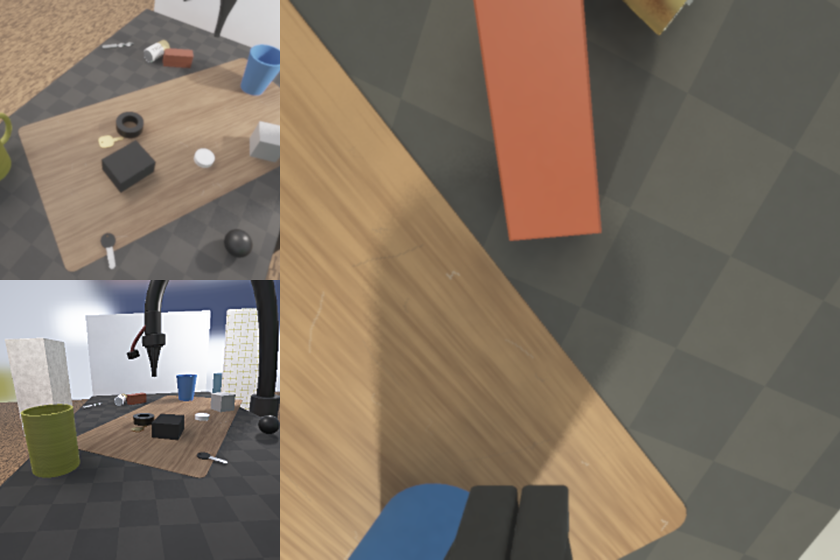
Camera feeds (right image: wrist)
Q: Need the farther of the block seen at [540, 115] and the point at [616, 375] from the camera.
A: The point at [616, 375], it's more distant.
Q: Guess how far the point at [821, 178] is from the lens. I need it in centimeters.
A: 14.9cm.
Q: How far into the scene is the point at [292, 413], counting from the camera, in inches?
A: Estimated at 7.6in.
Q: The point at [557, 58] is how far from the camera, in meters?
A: The depth is 0.112m.
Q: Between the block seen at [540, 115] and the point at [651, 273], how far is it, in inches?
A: About 2.9in apart.
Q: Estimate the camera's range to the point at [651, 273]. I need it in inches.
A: It's roughly 6.5in from the lens.
